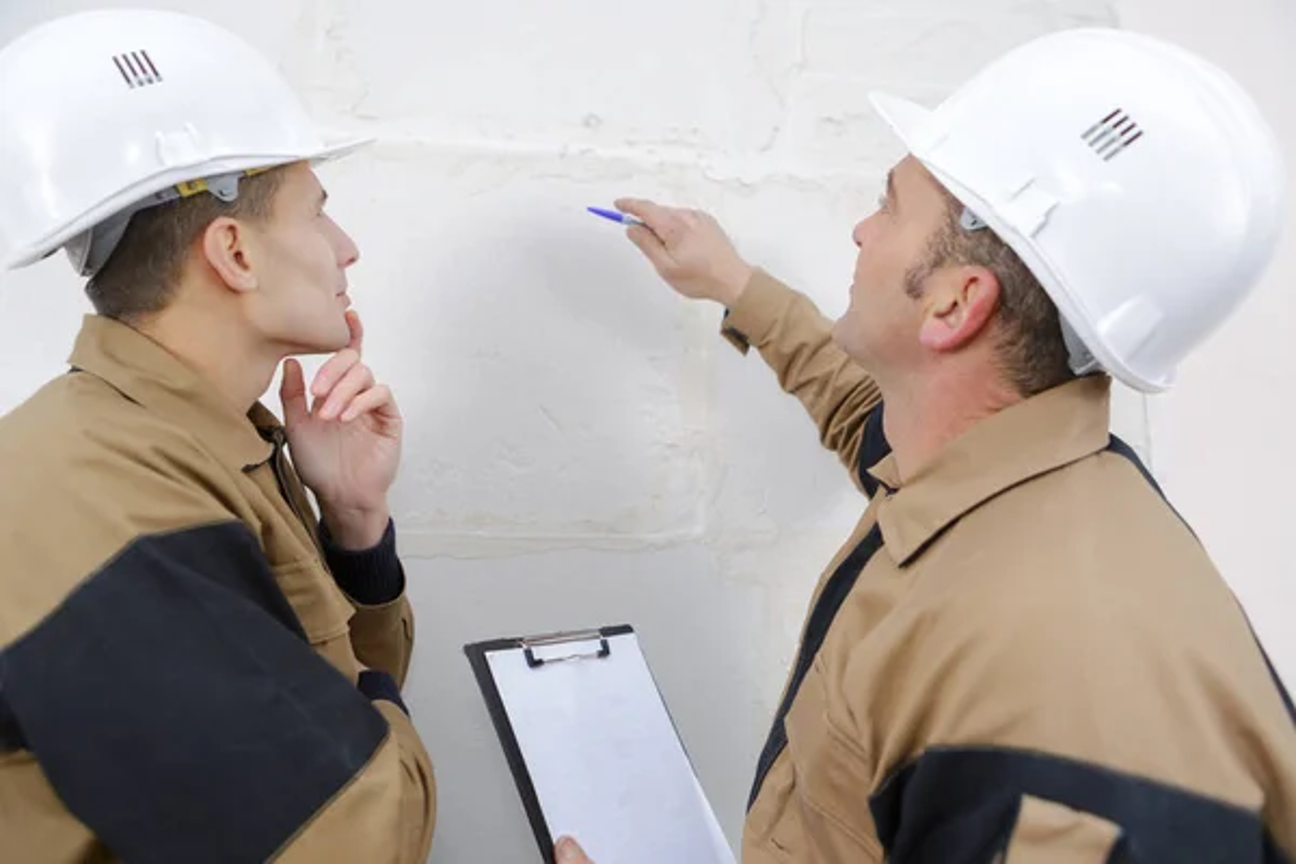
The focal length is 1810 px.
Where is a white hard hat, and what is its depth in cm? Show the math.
Location: (1115, 189)
Endpoints: (977, 76), (1245, 297)
Size in pixels = sqrt((1245 - 977)**2 + (297 - 76)**2) = 347 px
Physical size ~ 24.0 cm
Depth = focal length * physical size / size in pixels = 1810 * 24.0 / 347 = 125.2 cm
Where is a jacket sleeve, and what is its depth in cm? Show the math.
Location: (808, 366)
Endpoints: (748, 284), (878, 459)
Size in pixels = sqrt((878 - 748)**2 + (459 - 284)**2) = 218 px
Physical size ~ 19.5 cm
Depth = focal length * physical size / size in pixels = 1810 * 19.5 / 218 = 161.9 cm
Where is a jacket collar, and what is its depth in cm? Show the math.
Location: (992, 461)
Endpoints: (882, 525), (1109, 394)
Size in pixels = sqrt((1109 - 882)**2 + (525 - 394)**2) = 262 px
Physical size ~ 18.5 cm
Depth = focal length * physical size / size in pixels = 1810 * 18.5 / 262 = 127.8 cm
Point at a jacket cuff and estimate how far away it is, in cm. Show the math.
Location: (366, 569)
Endpoints: (320, 541), (402, 590)
Size in pixels = sqrt((402 - 320)**2 + (590 - 541)**2) = 96 px
Physical size ~ 7.6 cm
Depth = focal length * physical size / size in pixels = 1810 * 7.6 / 96 = 143.3 cm
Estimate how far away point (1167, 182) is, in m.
1.23
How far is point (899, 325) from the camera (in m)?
1.35
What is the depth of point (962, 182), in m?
1.30
